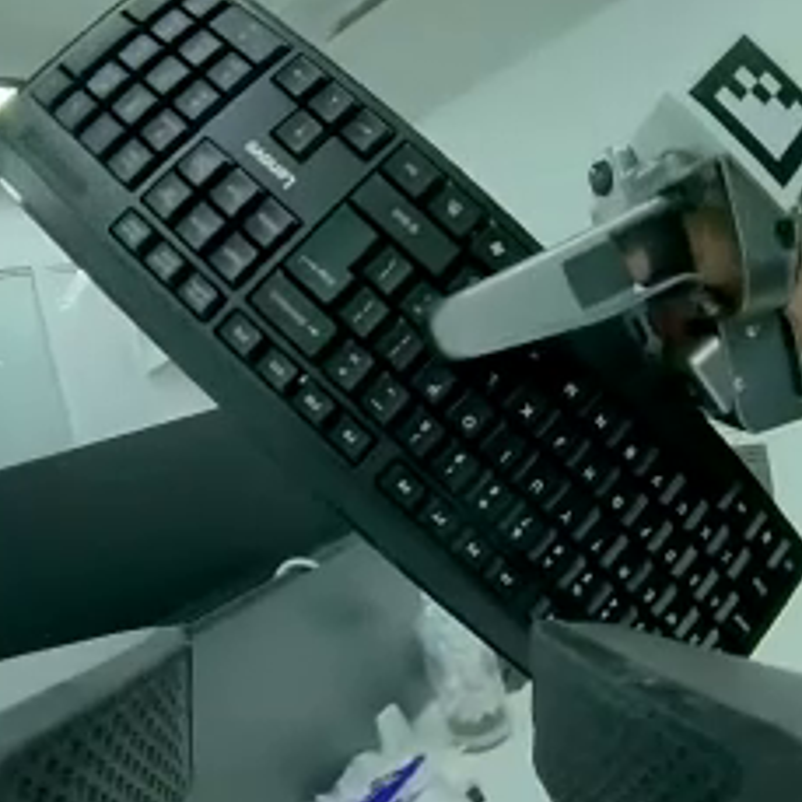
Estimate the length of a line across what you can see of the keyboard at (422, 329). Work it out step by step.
Actual size ≈ 13.6 cm
Endpoints: (285, 471), (520, 230)
Size in the image = √((520 − 285)² + (471 − 230)²) = 337 px
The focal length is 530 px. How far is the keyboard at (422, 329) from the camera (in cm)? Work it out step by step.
Depth = focal length × actual size ÷ size in the image = 530 × 13.6 ÷ 337 = 21.4 cm
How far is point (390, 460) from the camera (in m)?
0.200
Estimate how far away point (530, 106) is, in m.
2.584
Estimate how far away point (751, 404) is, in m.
0.183
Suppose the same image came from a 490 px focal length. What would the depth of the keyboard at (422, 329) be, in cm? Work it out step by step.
Depth = focal length × actual size ÷ size in the image = 490 × 13.6 ÷ 337 = 19.8 cm
